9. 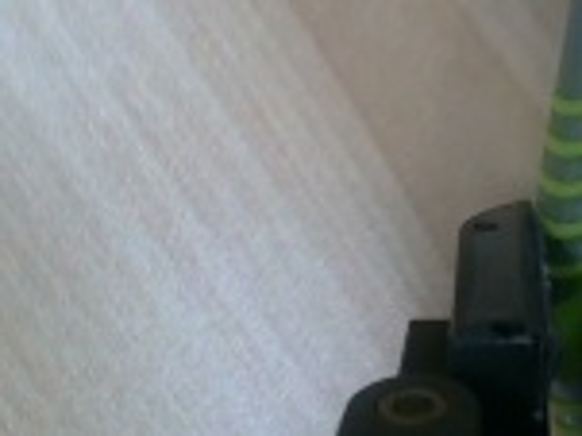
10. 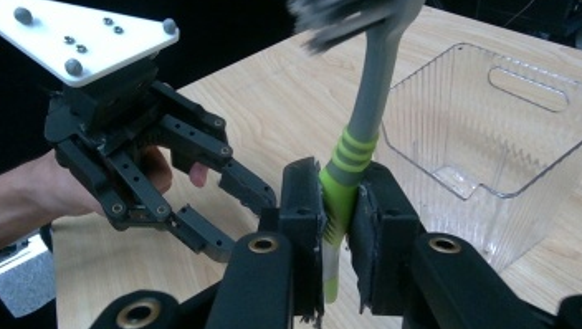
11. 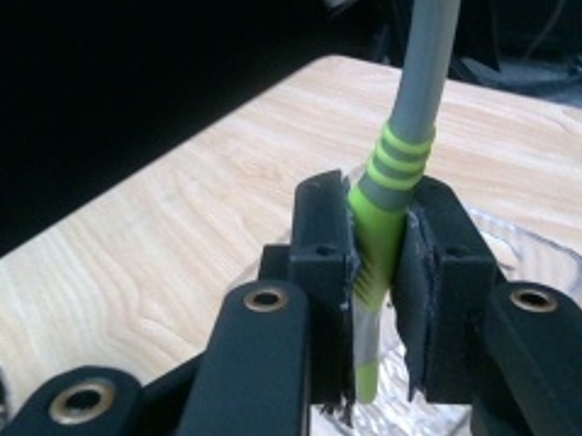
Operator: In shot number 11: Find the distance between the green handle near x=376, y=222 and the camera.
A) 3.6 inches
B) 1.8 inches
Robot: A
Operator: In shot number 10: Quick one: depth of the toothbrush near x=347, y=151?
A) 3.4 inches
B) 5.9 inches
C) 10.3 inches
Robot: A
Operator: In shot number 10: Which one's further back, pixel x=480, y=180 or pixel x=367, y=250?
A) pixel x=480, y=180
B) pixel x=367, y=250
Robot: A
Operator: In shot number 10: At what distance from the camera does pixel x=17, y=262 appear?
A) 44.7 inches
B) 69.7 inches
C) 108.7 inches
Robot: A
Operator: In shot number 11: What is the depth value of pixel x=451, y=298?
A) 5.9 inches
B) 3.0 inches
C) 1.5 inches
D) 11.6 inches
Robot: B
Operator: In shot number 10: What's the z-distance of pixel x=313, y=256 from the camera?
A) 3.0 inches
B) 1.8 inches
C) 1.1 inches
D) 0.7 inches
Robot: A
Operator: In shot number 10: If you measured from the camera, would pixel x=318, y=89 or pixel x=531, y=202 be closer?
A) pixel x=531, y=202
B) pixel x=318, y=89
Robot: A
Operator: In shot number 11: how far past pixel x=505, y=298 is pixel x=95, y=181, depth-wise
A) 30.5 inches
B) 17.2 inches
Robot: A
